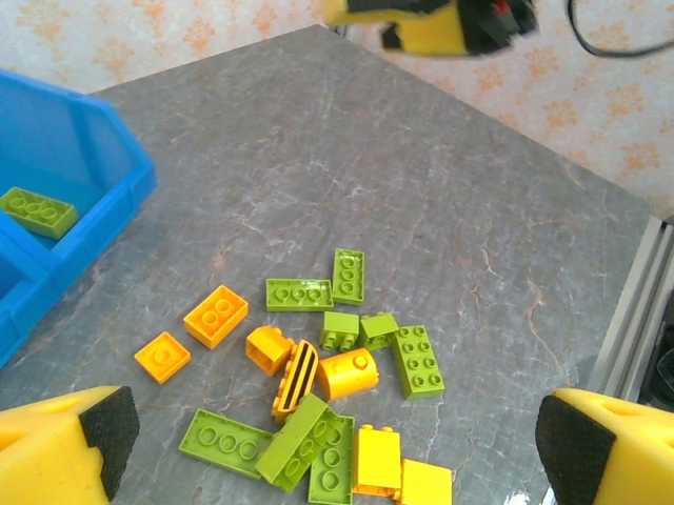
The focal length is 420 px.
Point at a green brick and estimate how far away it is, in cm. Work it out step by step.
Location: (221, 441)
Edge pixels: (218, 465), (234, 421)
Span in the image = sqrt((234 - 218)**2 + (465 - 421)**2) = 47 px
Real span ~ 3.3 cm
Depth = focal length * real span / span in the image = 420 * 3.3 / 47 = 29.5 cm
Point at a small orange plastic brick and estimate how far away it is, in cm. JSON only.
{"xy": [162, 357], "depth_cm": 34.4}
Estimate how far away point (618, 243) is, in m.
0.564
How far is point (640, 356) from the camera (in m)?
0.448
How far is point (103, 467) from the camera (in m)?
0.082
